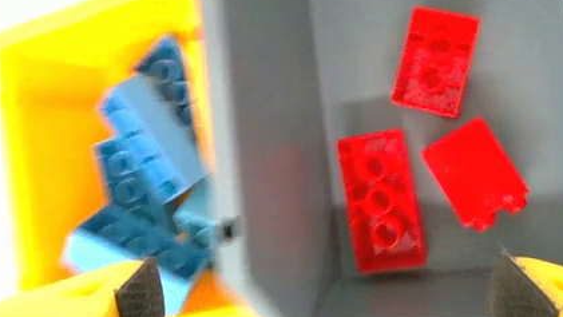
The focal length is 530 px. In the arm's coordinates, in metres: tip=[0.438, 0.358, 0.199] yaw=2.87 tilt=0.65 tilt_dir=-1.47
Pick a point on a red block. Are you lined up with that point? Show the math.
Red block: at (385, 230)
Spot straight below the gripper: (414, 207)
Error right in the image ≈ -0.014 m
Error up in the image ≈ -0.011 m
Image right, in the arm's axes = (cos(yaw), sin(yaw)) = (cos(2.87), sin(2.87)) = (-0.963, 0.268)
Image up, in the arm's axes = (-sin(yaw), cos(yaw)) = (-0.268, -0.963)
Move = error right × image right + error up × image up = -0.014 × (-0.963, 0.268) + (-0.011) × (-0.268, -0.963) = (0.016, 0.007) m
Target = tip + move = (0.438, 0.358) + (0.016, 0.007) = (0.454, 0.365) m
Length of the move = √(0.016² + 0.007²) = 0.017 m
Lined up (within 0.02 m)? 0.017 < 0.02, so yes
